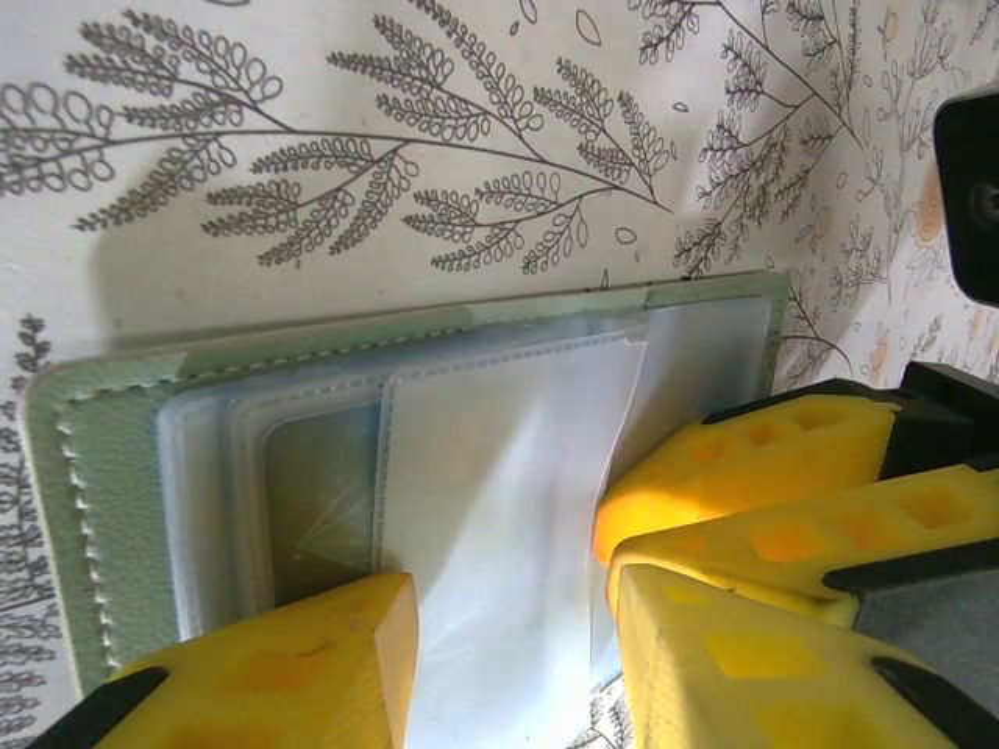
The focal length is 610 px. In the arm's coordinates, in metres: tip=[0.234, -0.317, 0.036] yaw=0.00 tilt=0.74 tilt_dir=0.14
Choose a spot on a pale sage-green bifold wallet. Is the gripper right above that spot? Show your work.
Pale sage-green bifold wallet: at (63, 470)
Spot straight below the gripper: (444, 544)
Gap right in the picture: about -0.049 m
Gap up in the picture: about 0.032 m
Picture right, in the arm's axes = (cos(yaw), sin(yaw)) = (cos(0.00), sin(0.00)) = (1.000, 0.000)
Picture up, in the arm's axes = (-sin(yaw), cos(yaw)) = (0.000, 1.000)
Move = gap right * picture right + gap up * picture up = -0.049 * (1.000, 0.000) + 0.032 * (0.000, 1.000) = (-0.049, 0.032) m
Target = tip + move = (0.234, -0.317) + (-0.049, 0.032) = (0.185, -0.285) m
Distance to move = sqrt((-0.049)^2 + 0.032^2) = 0.059 m
Lined up (within 0.02 m)? 0.059 >= 0.02, so no
